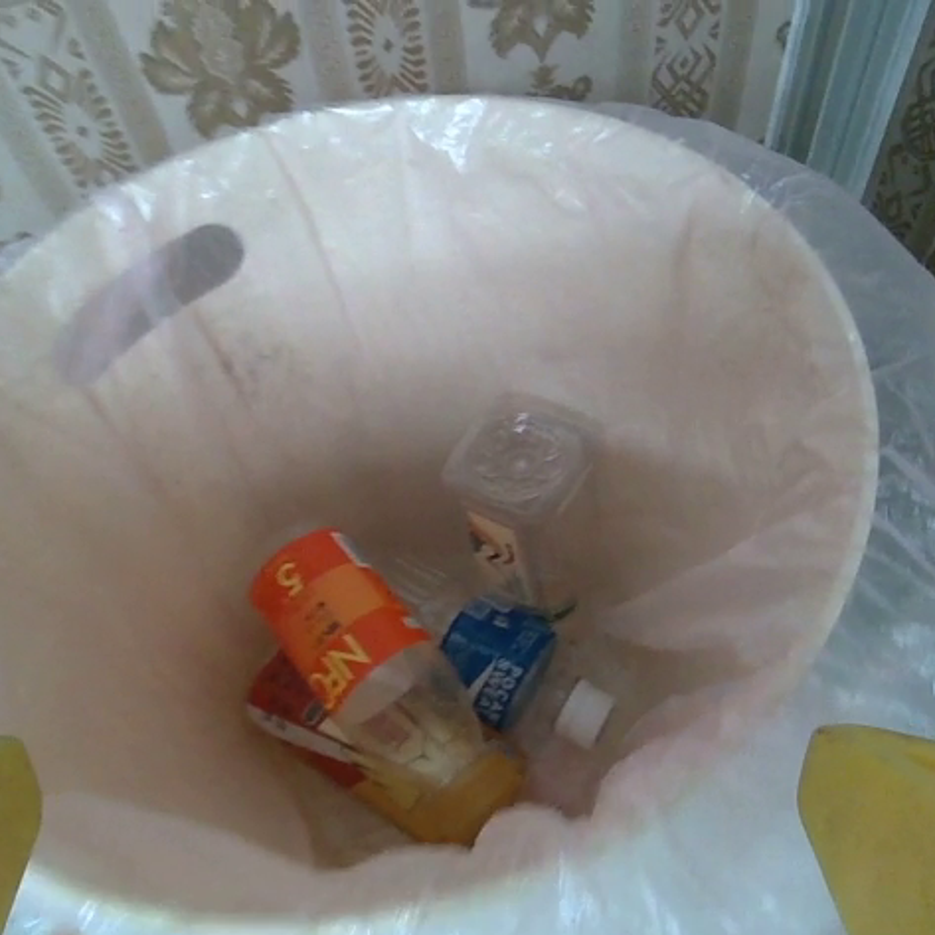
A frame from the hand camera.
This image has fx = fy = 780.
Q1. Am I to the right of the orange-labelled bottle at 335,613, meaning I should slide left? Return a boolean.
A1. True

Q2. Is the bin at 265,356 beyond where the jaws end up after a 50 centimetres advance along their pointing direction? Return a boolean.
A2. False

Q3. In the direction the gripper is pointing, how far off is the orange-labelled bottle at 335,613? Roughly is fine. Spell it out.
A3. Twenty-two centimetres

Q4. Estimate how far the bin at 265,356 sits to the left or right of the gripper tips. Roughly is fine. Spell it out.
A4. Left six centimetres

